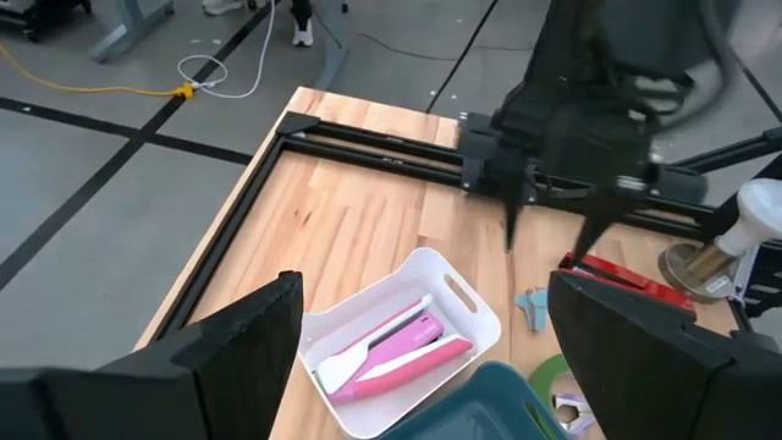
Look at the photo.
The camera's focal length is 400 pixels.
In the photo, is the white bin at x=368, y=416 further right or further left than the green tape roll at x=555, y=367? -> Left
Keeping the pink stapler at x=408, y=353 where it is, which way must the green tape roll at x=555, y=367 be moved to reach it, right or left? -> Left
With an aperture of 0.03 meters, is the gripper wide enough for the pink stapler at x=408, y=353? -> No
